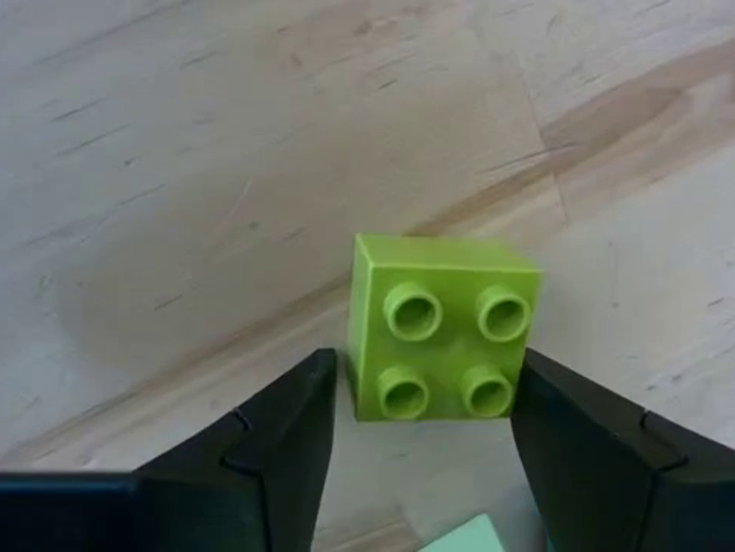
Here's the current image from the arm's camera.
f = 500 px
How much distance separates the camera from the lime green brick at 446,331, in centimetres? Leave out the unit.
8.8
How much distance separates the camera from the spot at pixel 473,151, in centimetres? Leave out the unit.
9.7
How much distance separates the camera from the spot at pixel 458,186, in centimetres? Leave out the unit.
9.9
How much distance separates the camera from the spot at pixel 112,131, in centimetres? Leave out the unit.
8.7
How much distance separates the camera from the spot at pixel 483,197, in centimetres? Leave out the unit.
10.1
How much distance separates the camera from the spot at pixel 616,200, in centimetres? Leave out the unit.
10.5
